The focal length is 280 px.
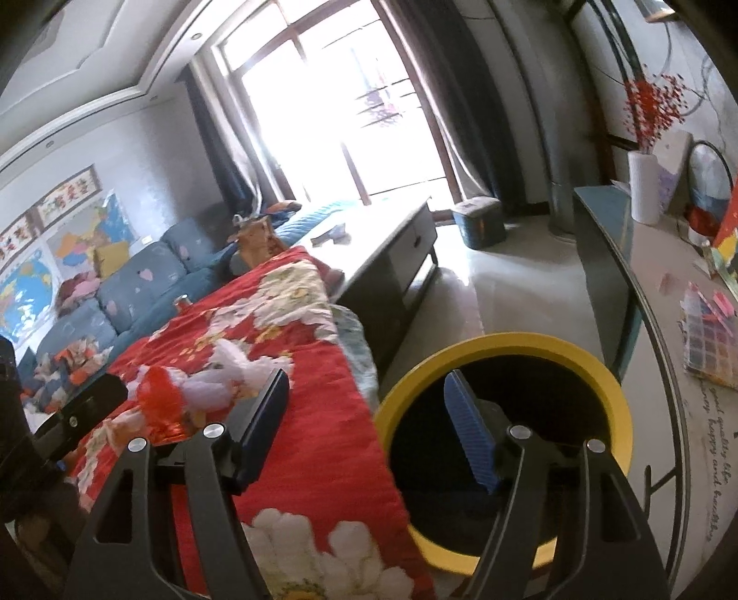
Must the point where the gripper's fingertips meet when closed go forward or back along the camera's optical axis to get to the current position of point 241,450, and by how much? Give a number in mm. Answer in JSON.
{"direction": "back", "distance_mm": 61}

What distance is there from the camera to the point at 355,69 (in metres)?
1.72

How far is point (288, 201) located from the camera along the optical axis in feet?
8.28

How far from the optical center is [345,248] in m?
1.12

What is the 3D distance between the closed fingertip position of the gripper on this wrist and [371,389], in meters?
0.23

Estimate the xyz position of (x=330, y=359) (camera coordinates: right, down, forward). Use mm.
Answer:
(-41, 62, 313)

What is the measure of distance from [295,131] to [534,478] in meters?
2.85

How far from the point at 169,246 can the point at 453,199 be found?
272.4 centimetres

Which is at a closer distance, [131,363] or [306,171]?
[131,363]

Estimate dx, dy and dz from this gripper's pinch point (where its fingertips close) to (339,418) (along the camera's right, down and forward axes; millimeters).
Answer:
(-25, 63, 102)

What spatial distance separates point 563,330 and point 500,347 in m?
0.79

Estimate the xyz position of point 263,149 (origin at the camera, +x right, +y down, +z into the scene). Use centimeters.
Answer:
(-103.1, -154.1, 239.4)

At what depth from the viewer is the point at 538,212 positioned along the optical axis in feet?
5.27

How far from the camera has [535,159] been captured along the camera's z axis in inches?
55.37

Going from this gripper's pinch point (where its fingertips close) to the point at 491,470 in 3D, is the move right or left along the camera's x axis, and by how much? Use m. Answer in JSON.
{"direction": "right", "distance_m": 0.034}

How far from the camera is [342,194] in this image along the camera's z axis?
2.51 m

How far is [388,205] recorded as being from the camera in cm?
151.7

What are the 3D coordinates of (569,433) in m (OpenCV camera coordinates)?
(0.244, 0.156, 0.249)

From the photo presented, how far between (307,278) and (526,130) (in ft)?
5.61

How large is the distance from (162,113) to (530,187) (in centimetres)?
403.7

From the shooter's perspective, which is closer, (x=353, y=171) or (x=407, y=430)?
(x=407, y=430)

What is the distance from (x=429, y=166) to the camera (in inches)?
80.15

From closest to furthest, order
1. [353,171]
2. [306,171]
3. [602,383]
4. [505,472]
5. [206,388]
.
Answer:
[505,472] → [602,383] → [206,388] → [353,171] → [306,171]

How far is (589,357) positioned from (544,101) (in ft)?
4.83

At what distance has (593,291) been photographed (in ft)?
2.48

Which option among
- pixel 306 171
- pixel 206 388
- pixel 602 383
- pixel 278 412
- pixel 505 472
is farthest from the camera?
pixel 306 171
